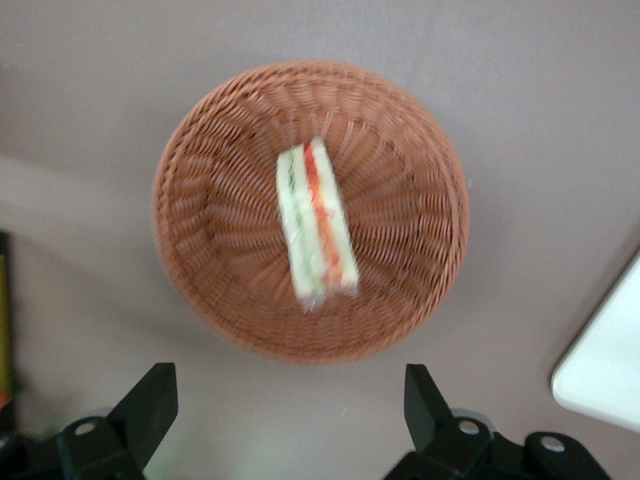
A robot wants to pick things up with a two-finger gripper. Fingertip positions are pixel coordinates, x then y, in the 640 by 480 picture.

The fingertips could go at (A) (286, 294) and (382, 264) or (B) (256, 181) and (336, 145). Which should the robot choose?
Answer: A

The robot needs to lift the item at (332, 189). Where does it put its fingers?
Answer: [[277, 273], [369, 237]]

